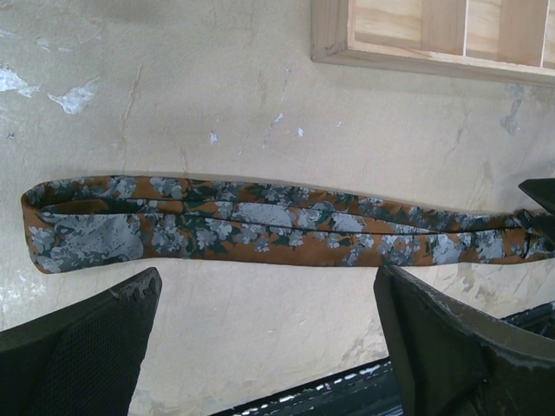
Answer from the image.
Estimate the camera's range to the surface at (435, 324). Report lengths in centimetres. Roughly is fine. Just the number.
10
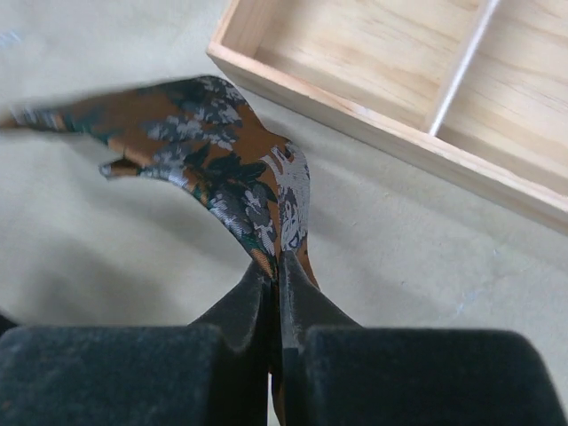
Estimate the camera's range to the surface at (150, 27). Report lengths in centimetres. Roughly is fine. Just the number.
25
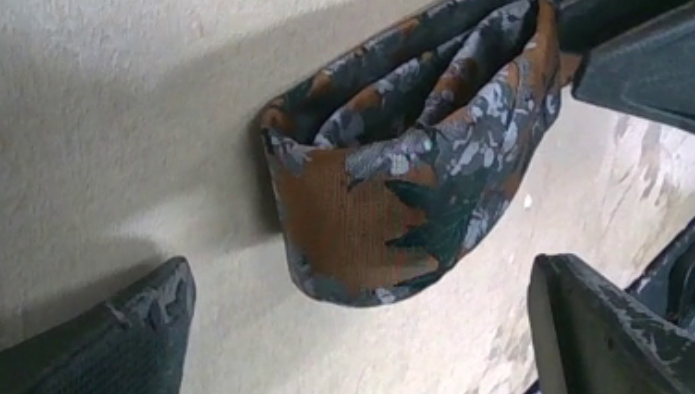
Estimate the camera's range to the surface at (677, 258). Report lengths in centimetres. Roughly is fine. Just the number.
46
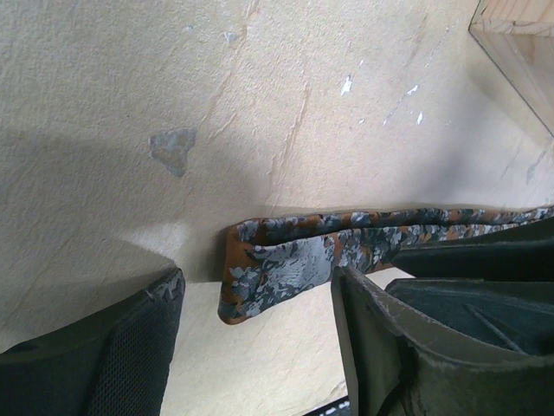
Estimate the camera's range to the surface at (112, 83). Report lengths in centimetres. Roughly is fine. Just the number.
11
